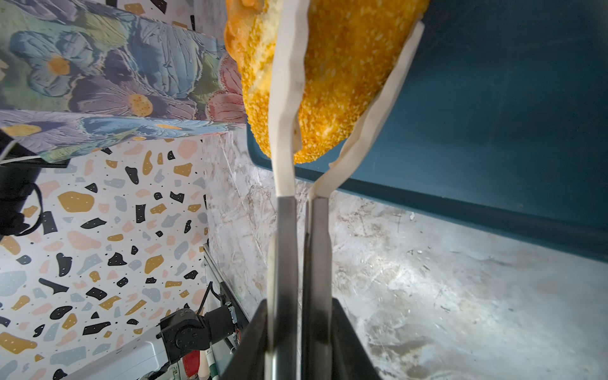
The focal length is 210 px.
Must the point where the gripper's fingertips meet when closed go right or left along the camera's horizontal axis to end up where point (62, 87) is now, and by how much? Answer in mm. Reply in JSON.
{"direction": "left", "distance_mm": 235}

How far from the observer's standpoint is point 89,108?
225 millimetres

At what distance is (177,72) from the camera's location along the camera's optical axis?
26.8 cm

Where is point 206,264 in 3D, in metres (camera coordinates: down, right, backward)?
(0.248, -0.321, -0.739)

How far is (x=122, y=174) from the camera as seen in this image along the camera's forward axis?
0.598 metres

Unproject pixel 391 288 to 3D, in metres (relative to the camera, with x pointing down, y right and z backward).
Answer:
(0.077, 0.076, -0.175)

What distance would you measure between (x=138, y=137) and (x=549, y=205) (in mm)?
514

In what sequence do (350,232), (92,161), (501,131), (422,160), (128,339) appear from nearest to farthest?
(501,131) → (422,160) → (350,232) → (92,161) → (128,339)

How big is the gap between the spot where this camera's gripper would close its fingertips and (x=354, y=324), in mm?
152

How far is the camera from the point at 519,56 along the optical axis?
10.2 cm

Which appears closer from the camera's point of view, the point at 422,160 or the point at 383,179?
the point at 422,160

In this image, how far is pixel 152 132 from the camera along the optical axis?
371 millimetres

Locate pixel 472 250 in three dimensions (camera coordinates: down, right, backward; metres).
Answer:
(0.035, 0.105, -0.129)

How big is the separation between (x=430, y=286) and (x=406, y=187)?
67 millimetres

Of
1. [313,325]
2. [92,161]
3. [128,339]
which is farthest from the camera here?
[128,339]

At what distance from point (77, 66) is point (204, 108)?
12.3 centimetres

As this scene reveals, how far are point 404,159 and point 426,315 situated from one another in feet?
0.351

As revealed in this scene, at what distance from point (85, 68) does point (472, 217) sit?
14.08 inches

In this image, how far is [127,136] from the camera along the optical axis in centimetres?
35.1

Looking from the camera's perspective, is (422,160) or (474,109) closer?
(474,109)

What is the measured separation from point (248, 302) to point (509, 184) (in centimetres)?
46.4

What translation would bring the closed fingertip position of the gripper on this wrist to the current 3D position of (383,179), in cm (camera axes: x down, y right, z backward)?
(-5.7, 6.7, -7.4)

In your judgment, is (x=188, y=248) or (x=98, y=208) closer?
(x=98, y=208)

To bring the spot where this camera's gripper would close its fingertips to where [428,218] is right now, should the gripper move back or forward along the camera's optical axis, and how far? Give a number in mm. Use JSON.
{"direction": "forward", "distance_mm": 53}

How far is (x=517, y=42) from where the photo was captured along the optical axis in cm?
10.2

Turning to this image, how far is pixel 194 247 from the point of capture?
0.742 meters

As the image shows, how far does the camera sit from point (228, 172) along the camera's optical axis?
47.4cm
